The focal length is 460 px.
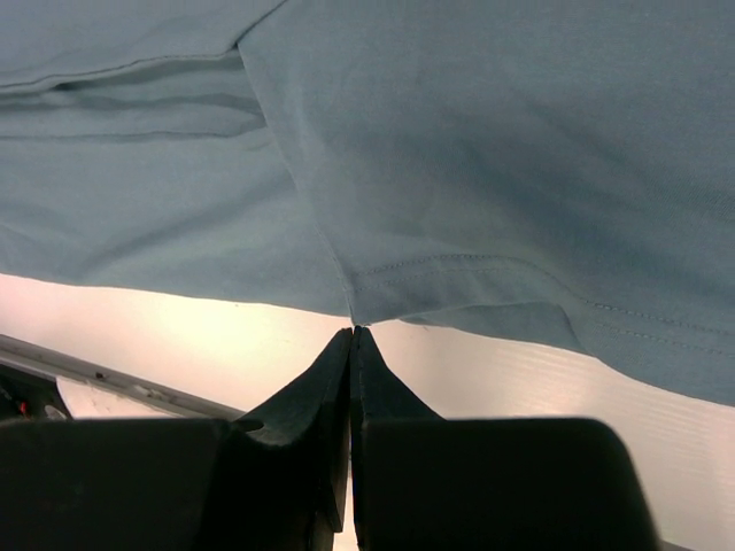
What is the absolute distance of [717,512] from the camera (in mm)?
205

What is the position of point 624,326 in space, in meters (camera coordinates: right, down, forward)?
(0.094, 0.018, 0.166)

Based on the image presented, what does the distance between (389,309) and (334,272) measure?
37mm

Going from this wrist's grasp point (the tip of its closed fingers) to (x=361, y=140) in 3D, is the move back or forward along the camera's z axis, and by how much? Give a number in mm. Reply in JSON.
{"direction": "forward", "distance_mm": 23}

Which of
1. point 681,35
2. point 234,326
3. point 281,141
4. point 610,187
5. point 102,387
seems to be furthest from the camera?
point 102,387

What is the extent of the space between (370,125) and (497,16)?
5.5 cm

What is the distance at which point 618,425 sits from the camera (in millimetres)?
203

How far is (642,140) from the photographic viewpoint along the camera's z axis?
5.57 inches

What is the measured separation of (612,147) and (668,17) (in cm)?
3.7

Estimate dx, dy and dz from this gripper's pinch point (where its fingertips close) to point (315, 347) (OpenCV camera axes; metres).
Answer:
(-0.026, 0.020, 0.111)

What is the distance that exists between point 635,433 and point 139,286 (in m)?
0.295

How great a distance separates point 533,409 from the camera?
0.219m

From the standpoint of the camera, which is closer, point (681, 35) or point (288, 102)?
point (681, 35)

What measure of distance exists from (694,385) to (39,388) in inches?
20.82

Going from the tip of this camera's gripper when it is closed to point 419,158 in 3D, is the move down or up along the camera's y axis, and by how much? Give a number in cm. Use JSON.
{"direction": "up", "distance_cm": 6.4}

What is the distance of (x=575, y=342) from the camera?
7.31 inches

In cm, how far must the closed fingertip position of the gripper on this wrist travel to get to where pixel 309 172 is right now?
7.5

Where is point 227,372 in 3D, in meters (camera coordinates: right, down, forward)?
(-0.096, 0.064, 0.308)

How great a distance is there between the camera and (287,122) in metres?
0.178

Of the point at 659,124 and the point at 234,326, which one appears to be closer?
the point at 659,124

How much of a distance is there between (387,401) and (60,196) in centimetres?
29.1

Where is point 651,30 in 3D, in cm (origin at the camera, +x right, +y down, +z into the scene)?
(8.2, -7.2, 13.0)

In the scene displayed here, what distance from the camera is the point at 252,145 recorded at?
0.670 ft

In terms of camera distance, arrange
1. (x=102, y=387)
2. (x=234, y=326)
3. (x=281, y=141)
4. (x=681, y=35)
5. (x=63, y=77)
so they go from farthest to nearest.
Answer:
(x=102, y=387), (x=234, y=326), (x=63, y=77), (x=281, y=141), (x=681, y=35)

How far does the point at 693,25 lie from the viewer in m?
0.126

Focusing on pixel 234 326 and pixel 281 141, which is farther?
pixel 234 326

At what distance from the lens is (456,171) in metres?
0.167
